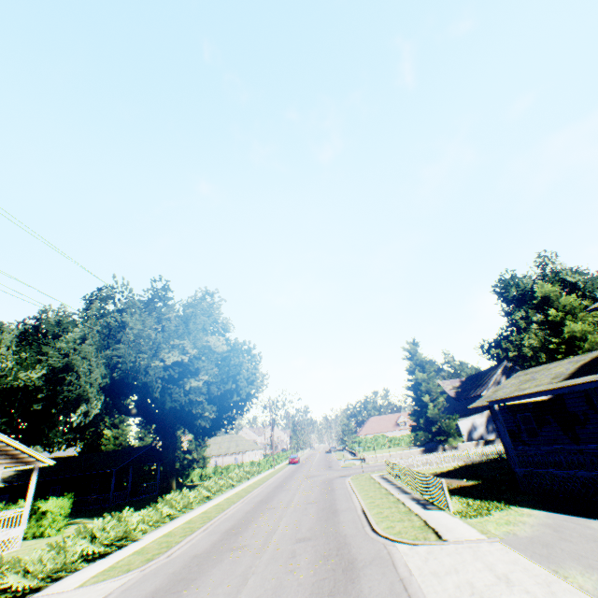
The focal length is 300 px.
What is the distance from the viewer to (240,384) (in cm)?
3027

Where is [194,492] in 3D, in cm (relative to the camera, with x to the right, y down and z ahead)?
(-841, 1565, 2414)

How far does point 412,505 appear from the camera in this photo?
14.9 metres

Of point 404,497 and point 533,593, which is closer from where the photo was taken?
point 533,593

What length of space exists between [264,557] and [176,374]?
16.0 metres

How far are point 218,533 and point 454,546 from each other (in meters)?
11.6

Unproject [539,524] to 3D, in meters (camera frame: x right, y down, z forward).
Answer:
(8.44, 7.91, 10.48)

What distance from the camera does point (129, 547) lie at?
14570 mm

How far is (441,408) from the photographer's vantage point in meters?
43.4

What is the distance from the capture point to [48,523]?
20234mm

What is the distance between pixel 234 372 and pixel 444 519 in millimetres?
22761

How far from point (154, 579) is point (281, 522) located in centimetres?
695

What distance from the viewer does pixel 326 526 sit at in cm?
1380

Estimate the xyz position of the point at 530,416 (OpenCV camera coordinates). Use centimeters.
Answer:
(1508, 765, 1950)

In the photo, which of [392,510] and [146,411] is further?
[146,411]

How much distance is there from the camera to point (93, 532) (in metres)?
13.6

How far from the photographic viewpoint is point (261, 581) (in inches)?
354

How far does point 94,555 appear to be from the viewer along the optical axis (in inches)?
508

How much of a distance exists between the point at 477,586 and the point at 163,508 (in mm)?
19462

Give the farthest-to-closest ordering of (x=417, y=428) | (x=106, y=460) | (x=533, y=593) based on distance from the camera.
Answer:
(x=417, y=428), (x=106, y=460), (x=533, y=593)

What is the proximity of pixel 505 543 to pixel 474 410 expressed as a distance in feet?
156

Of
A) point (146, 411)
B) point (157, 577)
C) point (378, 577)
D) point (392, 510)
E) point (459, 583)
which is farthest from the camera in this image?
point (146, 411)

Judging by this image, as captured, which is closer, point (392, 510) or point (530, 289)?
point (392, 510)
